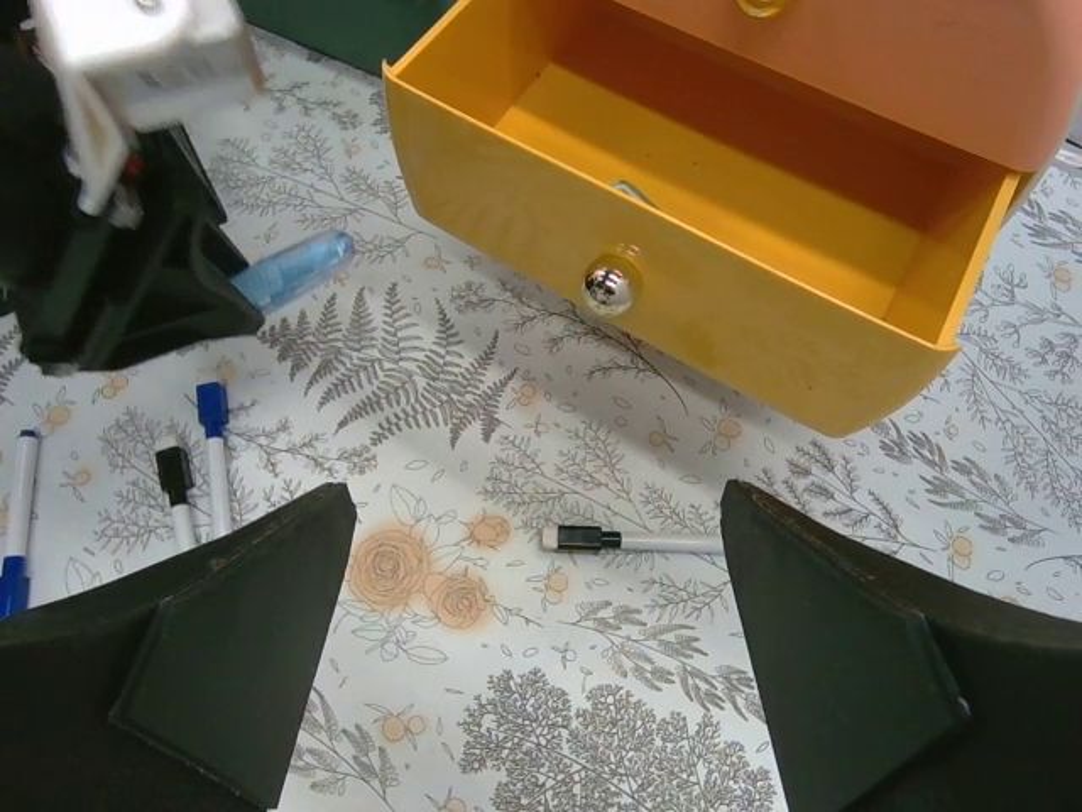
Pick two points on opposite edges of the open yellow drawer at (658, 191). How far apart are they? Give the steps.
Actual span ≈ 21.5 cm
Edges: (385, 74), (959, 320)
Apparent span = √((959 − 385)² + (320 − 74)²) = 624 px
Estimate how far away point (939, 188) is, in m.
0.32
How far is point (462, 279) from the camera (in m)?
0.41
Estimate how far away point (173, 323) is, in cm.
27.9
